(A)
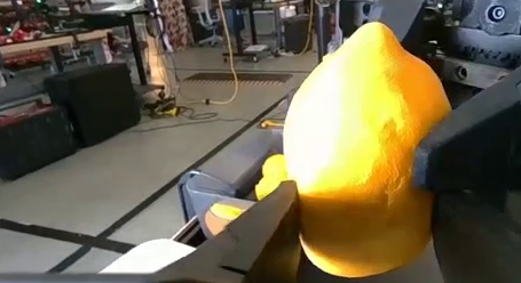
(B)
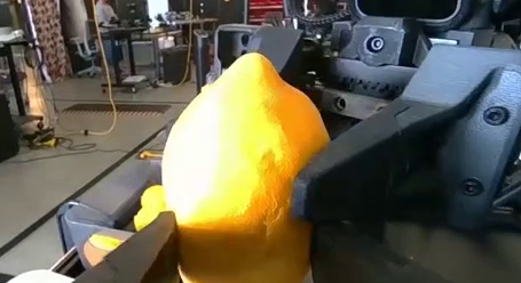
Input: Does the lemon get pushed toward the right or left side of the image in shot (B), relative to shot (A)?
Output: left
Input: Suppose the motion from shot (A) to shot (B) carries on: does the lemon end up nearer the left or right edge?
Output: left
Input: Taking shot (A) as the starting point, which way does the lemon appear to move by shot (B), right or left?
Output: left
